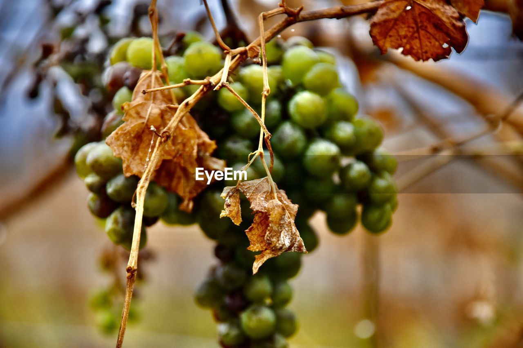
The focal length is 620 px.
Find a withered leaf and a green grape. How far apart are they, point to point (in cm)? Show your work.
Withered leaf: pixel (173, 151), depth ≈ 22.2 cm
Green grape: pixel (321, 158), depth ≈ 25.2 cm
Offset across the image ≈ 5.6 cm
Depth offset = 25.2 − 22.2 = 3.0 cm
Straight-line distance = √(offset across the image² + depth offset²) = √(5.6² + 3.0²) = 6.4 cm
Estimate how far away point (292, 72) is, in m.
0.266
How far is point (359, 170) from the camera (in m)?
0.262
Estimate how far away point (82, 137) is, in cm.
35.7
